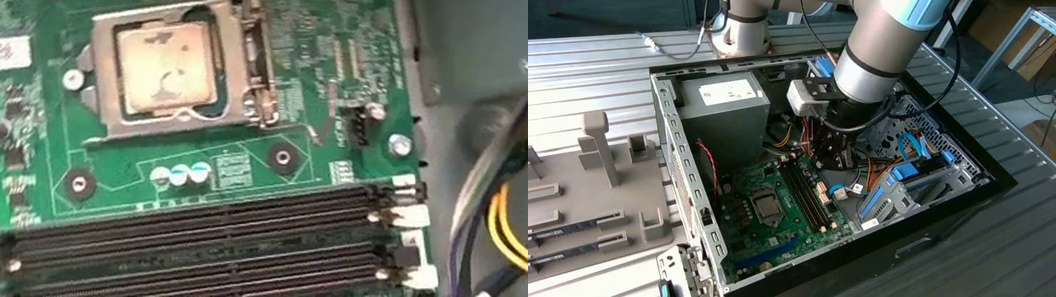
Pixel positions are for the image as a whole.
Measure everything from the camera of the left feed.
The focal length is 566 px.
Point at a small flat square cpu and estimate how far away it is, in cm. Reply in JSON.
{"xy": [169, 64], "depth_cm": 20.3}
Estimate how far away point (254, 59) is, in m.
0.20
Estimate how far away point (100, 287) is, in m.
0.20
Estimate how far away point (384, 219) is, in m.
0.19
